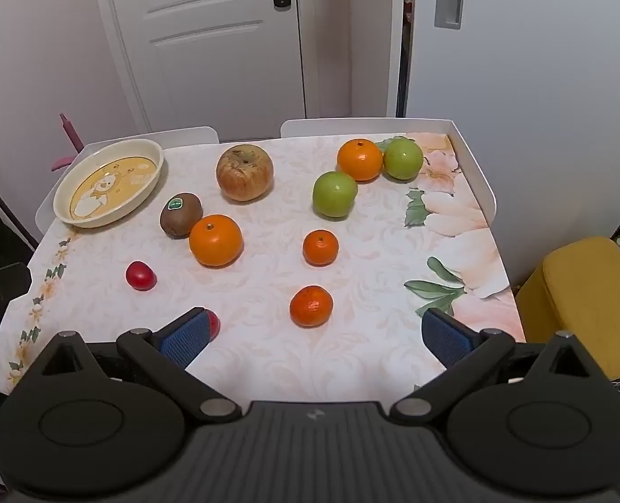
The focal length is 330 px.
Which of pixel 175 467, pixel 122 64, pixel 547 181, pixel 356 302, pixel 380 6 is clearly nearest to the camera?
pixel 175 467

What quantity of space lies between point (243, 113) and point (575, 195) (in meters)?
1.31

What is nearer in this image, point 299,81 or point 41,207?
point 41,207

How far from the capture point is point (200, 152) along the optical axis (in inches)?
19.72

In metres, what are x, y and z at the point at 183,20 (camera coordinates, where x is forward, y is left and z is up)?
(1.009, 0.506, 0.902)

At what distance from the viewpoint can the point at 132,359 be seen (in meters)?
0.07

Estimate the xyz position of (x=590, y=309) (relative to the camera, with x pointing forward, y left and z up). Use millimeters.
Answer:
(598, -692, -155)

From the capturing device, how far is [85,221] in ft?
1.22

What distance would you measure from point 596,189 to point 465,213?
26.09 inches

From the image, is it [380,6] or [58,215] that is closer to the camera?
[58,215]

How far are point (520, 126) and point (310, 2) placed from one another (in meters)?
0.90

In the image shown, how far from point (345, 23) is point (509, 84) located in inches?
32.74

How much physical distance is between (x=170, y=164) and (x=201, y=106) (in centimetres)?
101.2

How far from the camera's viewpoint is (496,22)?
1.253ft

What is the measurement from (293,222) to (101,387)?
1.129 feet

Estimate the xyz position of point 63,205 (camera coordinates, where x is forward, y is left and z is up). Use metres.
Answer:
(0.421, 0.393, 0.067)

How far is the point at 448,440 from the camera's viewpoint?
4.7cm

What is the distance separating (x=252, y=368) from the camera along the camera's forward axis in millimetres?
285

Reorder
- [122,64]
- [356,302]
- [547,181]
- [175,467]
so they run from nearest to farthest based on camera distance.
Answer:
[175,467]
[356,302]
[547,181]
[122,64]

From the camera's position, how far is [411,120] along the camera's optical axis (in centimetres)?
46.7

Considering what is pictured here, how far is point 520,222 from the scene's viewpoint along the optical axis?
2.491ft

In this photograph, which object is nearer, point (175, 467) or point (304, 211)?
point (175, 467)

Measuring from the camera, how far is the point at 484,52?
0.43m
